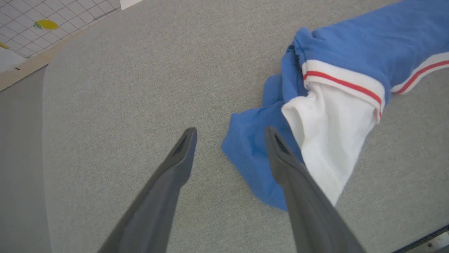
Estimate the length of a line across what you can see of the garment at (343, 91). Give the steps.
True size ~ 10.9 cm
Edges: (289, 46), (379, 121)
Size in pixels = sqrt((379 - 289)**2 + (121 - 46)**2) = 117 px
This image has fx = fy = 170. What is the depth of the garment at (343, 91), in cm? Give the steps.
Distance from the camera = focal length * true size / size in pixels = 170 * 10.9 / 117 = 15.8 cm
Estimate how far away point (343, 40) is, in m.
0.159
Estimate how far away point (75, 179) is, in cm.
22.1
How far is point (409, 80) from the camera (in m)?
0.163
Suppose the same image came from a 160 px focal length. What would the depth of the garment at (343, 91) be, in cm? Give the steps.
Distance from the camera = focal length * true size / size in pixels = 160 * 10.9 / 117 = 14.9 cm
